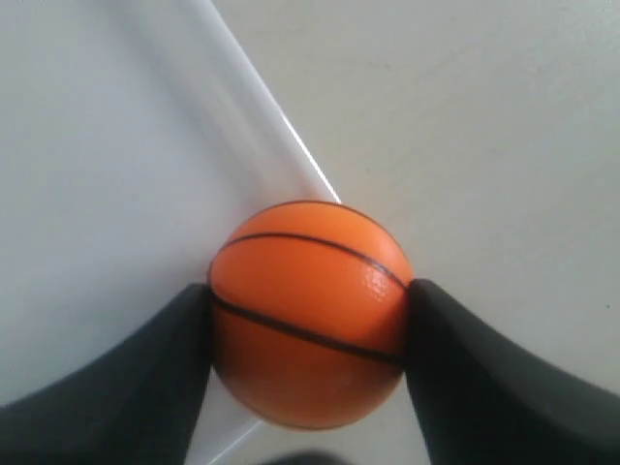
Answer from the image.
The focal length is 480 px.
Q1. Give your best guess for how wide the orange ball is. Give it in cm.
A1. 4.4 cm

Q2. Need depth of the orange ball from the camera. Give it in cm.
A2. 10.3 cm

